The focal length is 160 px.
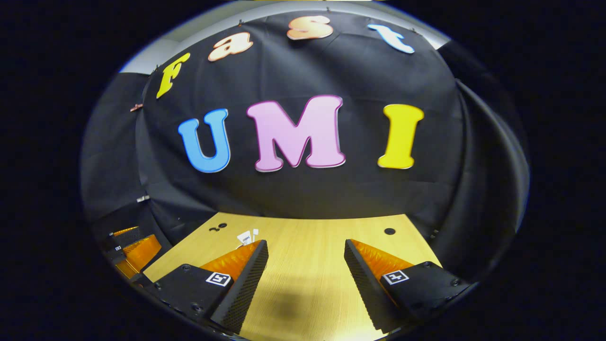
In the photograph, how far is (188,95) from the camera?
481mm

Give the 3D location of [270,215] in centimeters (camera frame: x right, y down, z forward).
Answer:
(-17.8, 24.7, 79.2)

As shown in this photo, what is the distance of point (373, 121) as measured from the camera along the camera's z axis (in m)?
0.489

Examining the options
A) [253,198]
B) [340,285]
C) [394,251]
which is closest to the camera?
[340,285]

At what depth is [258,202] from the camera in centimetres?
74.2

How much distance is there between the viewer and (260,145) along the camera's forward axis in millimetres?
571

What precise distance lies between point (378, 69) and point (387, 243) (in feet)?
2.506

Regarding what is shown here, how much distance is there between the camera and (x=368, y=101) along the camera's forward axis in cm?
45.9

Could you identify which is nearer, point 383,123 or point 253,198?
point 383,123

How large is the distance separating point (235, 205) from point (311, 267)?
1.885ft

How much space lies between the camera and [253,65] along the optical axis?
429mm

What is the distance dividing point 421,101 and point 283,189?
74.3cm

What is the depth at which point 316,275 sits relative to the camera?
0.389 metres

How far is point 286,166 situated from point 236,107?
350 millimetres

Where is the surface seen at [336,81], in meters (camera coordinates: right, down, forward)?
(0.119, -0.384, 0.443)

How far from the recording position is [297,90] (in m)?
0.473

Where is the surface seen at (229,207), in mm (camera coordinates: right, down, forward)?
(-437, 216, 816)

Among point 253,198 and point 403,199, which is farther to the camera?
point 253,198

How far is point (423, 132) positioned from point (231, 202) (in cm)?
102.9

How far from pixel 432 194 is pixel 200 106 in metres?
1.202

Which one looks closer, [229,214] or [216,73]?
[216,73]

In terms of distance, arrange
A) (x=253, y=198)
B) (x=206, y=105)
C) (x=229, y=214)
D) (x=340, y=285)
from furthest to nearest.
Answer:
1. (x=229, y=214)
2. (x=253, y=198)
3. (x=206, y=105)
4. (x=340, y=285)

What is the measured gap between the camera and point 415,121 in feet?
1.465
